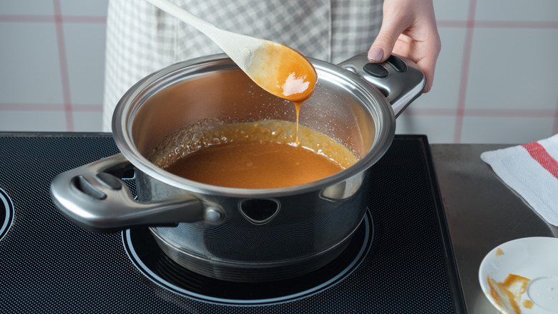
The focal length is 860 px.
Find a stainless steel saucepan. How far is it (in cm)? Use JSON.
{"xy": [242, 211], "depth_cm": 57.4}
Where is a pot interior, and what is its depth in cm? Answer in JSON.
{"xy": [250, 102], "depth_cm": 76.5}
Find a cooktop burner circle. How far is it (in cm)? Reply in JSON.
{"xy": [242, 290], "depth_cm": 62.3}
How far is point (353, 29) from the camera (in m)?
0.946
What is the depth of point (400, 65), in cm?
73.3
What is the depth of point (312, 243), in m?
0.614
